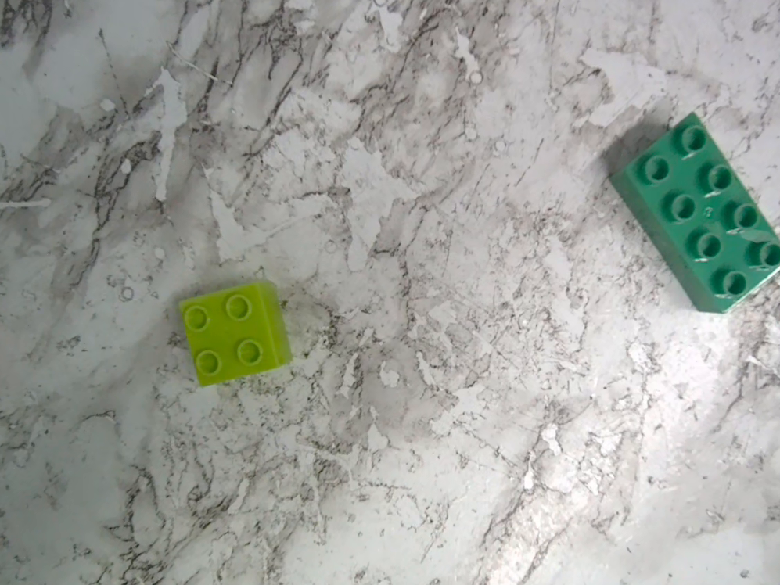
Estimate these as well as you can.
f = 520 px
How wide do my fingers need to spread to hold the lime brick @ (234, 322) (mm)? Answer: 34 millimetres
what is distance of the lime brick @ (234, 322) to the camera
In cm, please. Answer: 19.2 centimetres
